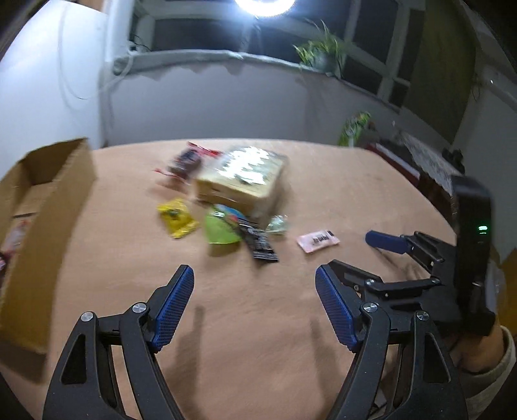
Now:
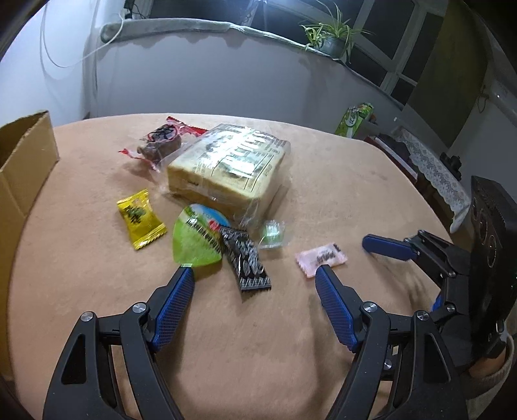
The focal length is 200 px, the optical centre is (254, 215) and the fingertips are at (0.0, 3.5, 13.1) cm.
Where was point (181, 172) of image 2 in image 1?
[207, 183]
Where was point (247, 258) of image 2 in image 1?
[258, 238]
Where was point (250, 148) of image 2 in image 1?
[256, 163]
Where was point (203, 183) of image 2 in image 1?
[224, 189]
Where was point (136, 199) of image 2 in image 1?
[171, 204]
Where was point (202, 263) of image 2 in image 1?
[226, 242]
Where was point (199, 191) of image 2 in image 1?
[221, 195]
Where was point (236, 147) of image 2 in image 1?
[245, 163]
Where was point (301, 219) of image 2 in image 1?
[301, 213]
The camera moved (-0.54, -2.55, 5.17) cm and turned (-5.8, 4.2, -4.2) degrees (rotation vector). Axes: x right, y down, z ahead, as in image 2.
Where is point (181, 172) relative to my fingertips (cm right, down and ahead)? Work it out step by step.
Match in image 1: (207, 183)
Lens distortion: small
Without the rotation = (207, 183) rotated by (5.8, -4.2, 4.2) degrees = (193, 157)
Shift in y = 157 − 172 = -15 px
Pixels from centre = 157 − 215 = -58 px
Depth = (focal length × move down − pixels from centre × move ahead) / shift = (200 × (-2.55) − (-58) × 5.17) / (-15) = (-510 − (-299.86)) / (-15) = -210.14 / (-15) = 14.0 cm
Right of the camera ≈ -5.5 cm
Down from the camera ≈ -3.2 cm
From the fingertips = (right, down, depth) − fingertips = (-5.5, -3.2, 14.0) − (0.0, 3.5, 13.1) = (-5.5, -6.7, 0.9) cm
Would the fingertips close on that exact spot? no
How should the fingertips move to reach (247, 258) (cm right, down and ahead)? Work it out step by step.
Match in image 1: (258, 238)
Lens distortion: small
Without the rotation = (258, 238) rotated by (5.8, -4.2, 4.2) degrees = (242, 217)
Shift in y = 217 − 258 = -41 px
Pixels from centre = 217 − 215 = 2 px
Depth = (focal length × move down − pixels from centre × move ahead) / shift = (200 × (-2.55) − 2 × 5.17) / (-41) = (-510 − 10.34) / (-41) = -520.34 / (-41) = 12.7 cm
Right of the camera = (x − centre x) × depth / focal length = (247 − 254) × 12.7 / 200 = -0.4 cm
Down from the camera = (y − centre y) × depth / focal length = (258 − 215) × 12.7 / 200 = 2.7 cm
From the fingertips = (right, down, depth) − fingertips = (-0.4, 2.7, 12.7) − (0.0, 3.5, 13.1) = (-0.4, -0.8, -0.4) cm
Would the fingertips close on that exact spot? yes
